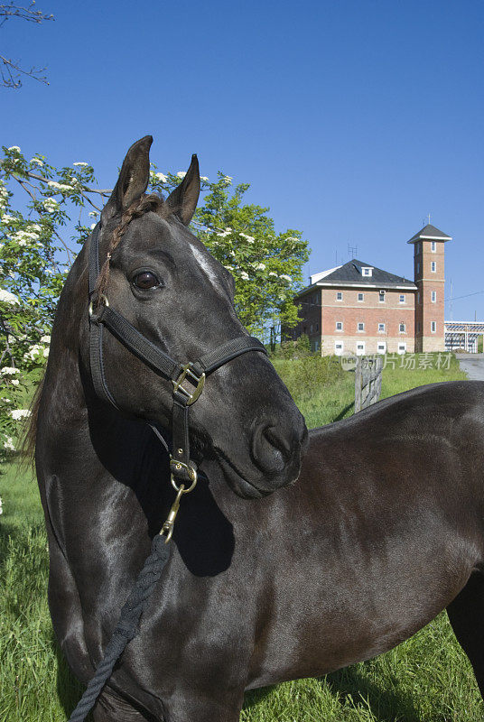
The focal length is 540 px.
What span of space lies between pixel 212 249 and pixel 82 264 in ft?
14.8

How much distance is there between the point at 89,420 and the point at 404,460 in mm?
1489

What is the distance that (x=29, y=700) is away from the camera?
9.55ft

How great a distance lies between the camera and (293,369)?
2166 centimetres

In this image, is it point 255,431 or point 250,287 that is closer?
point 255,431

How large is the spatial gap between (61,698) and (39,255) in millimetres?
3153

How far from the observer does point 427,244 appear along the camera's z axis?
216 feet

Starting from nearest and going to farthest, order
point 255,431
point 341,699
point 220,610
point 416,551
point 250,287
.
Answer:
point 255,431 → point 220,610 → point 416,551 → point 341,699 → point 250,287

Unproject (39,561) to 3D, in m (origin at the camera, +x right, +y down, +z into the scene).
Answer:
(-1.74, 1.72, 4.61)

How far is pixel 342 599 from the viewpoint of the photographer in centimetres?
223

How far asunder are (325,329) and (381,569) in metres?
59.3

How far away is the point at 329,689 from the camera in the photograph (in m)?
3.21

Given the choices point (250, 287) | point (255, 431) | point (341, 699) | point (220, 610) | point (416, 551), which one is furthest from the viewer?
point (250, 287)

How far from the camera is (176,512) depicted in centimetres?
184

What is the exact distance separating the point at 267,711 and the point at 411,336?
63.6 metres

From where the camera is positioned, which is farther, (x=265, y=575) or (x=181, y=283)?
(x=265, y=575)

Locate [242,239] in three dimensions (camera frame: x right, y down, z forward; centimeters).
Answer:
(1, -142, 626)

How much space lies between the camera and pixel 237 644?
1939 millimetres

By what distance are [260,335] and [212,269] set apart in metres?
22.4

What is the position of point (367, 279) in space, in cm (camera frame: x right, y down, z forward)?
(1495, -970, 6372)

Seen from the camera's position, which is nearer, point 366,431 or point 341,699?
point 366,431

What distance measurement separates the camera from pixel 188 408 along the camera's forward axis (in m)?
1.62

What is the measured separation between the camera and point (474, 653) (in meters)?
2.84
